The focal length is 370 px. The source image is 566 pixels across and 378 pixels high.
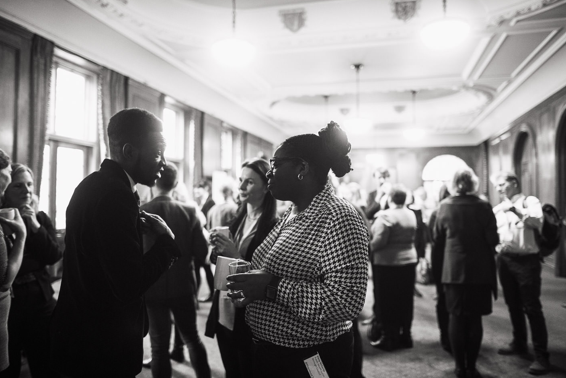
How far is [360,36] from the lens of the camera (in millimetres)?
5282

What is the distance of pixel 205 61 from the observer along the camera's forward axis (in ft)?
20.9

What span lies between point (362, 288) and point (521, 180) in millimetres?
9850

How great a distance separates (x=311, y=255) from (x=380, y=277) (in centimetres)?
258

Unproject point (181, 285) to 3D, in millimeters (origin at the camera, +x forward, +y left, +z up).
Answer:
(2529, 680, -644)

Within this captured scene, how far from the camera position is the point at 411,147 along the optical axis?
1435cm

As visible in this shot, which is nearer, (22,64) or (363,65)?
(22,64)

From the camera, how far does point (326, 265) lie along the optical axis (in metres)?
1.19

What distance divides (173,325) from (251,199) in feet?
9.00

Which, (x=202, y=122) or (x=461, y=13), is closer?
(x=461, y=13)

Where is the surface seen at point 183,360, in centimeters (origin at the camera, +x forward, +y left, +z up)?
(334, 88, -152)

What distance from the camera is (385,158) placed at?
14.6 m

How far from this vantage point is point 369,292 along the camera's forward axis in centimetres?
566

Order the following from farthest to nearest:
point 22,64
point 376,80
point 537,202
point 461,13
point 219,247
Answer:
point 376,80 → point 461,13 → point 22,64 → point 537,202 → point 219,247

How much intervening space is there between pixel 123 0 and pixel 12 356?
3.91 meters

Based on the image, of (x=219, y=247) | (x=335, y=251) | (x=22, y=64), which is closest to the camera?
(x=335, y=251)

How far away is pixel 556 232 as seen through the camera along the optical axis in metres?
2.99

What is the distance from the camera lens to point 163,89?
20.4 ft

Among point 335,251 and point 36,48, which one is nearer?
point 335,251

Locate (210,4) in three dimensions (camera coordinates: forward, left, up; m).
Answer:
(4.80, 0.92, 2.36)

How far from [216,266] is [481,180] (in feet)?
46.1

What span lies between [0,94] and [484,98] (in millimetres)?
9595

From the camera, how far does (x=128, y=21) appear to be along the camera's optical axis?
4804mm
